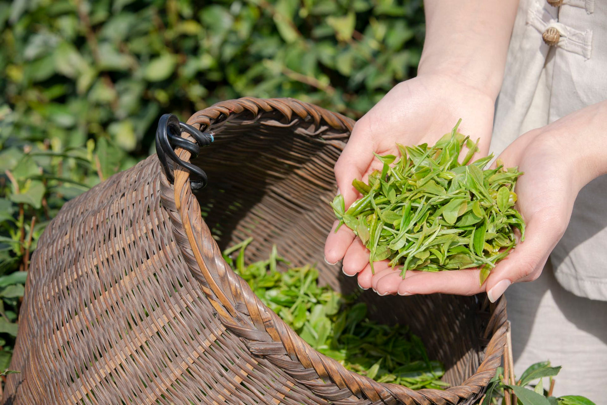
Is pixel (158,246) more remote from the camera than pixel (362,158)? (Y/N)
N

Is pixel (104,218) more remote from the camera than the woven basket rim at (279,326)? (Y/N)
Y

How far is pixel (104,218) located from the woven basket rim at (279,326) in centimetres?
~18.5 cm

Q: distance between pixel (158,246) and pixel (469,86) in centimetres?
~32.0 cm

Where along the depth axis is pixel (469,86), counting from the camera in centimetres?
~66.7 cm

